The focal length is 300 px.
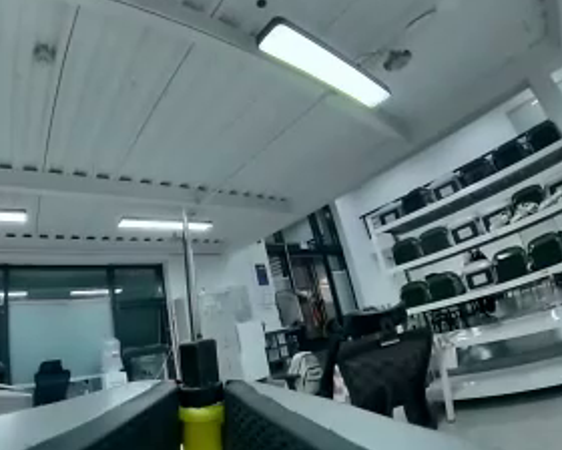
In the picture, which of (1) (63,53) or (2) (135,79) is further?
(2) (135,79)

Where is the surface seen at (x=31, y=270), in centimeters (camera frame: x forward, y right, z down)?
(352.1, -369.2, 68.5)

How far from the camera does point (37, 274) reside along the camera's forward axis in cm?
356.8

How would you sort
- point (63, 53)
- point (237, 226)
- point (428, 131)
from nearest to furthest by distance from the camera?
point (63, 53) < point (428, 131) < point (237, 226)

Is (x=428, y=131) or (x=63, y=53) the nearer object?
(x=63, y=53)

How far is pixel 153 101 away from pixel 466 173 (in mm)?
2814

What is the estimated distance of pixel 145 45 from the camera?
5.288ft

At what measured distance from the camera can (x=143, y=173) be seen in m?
2.950

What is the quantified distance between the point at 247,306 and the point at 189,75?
4214 mm

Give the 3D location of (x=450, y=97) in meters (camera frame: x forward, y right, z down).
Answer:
(3.096, 1.861, -1.338)

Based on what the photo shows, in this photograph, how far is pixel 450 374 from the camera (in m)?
3.007

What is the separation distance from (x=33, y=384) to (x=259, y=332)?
374.2 cm

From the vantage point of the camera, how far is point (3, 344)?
2865mm

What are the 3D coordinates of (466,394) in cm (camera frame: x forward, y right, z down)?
(246.5, 174.5, 148.1)

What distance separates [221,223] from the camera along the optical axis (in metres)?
4.644

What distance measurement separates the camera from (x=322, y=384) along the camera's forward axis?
8.238ft

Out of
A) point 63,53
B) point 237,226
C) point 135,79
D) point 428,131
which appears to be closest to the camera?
point 63,53

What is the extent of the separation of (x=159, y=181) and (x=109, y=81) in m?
1.556

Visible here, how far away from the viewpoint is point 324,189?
4321 millimetres

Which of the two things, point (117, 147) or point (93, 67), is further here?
point (117, 147)

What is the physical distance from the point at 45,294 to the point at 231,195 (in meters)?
3.190

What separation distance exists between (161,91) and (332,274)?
530.2cm

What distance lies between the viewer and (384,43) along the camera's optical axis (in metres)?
2.183
